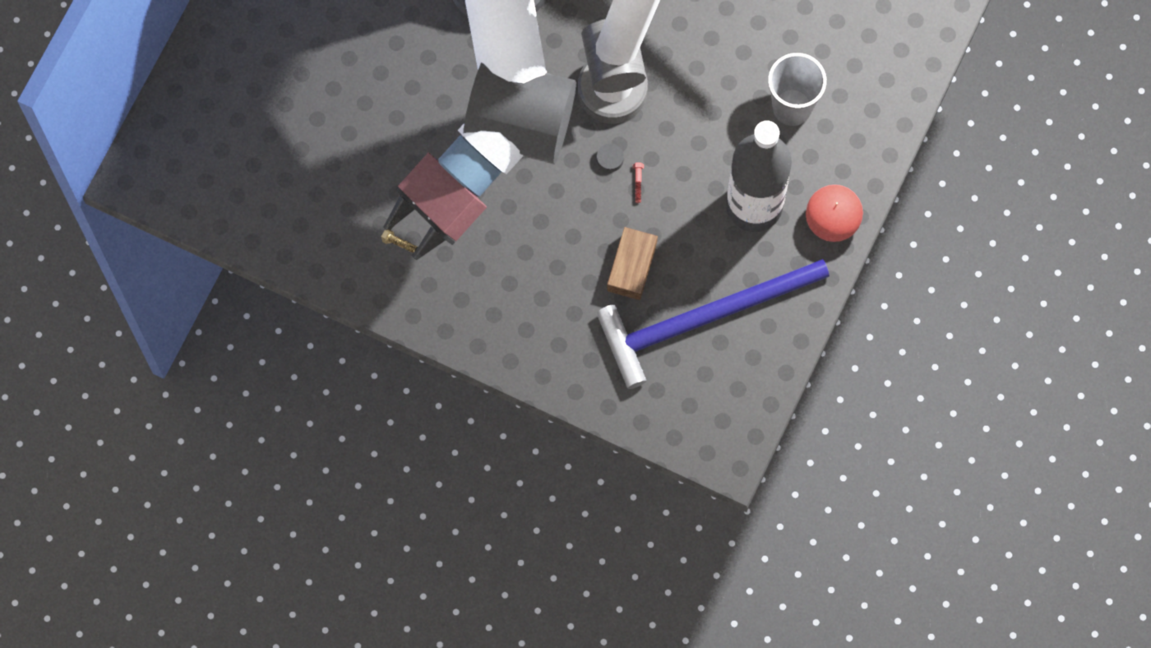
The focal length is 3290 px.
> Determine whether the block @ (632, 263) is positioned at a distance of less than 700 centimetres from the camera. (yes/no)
Yes.
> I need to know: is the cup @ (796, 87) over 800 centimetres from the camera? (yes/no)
No.
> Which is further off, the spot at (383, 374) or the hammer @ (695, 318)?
The spot at (383, 374).
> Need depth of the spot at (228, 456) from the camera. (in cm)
About 527 centimetres.
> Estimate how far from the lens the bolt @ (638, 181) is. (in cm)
About 440 centimetres.
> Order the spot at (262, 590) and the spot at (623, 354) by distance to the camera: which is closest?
The spot at (623, 354).
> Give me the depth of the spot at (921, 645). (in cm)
About 519 centimetres.
